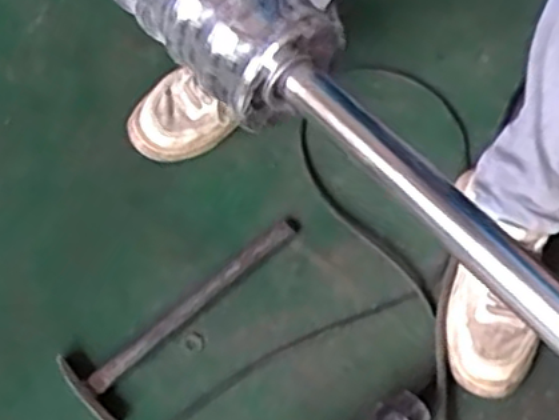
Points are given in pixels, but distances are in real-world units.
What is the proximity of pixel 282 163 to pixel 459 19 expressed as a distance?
36.3 centimetres

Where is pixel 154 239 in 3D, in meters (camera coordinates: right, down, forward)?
(-0.152, 0.035, 0.938)

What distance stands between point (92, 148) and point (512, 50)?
594mm

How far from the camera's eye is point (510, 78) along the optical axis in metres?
1.106

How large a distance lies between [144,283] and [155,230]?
0.070 m

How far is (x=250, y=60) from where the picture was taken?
0.252 meters

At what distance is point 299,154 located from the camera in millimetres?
993

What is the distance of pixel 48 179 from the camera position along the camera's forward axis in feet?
3.084

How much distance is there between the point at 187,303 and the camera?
0.903 meters

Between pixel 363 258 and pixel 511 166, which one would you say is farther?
pixel 363 258

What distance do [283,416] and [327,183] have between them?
0.956 ft

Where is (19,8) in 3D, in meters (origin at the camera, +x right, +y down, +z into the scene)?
(-0.360, -0.278, 1.060)

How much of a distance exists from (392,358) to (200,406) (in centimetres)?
22.2

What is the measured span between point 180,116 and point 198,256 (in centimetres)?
17.2

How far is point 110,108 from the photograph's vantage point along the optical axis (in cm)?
99.3

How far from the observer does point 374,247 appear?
3.133ft

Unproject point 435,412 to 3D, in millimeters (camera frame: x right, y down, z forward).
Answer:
(166, 219, 867)

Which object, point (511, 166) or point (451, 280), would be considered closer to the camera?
point (511, 166)

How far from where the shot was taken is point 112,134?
0.971 meters

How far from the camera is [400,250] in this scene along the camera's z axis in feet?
3.207
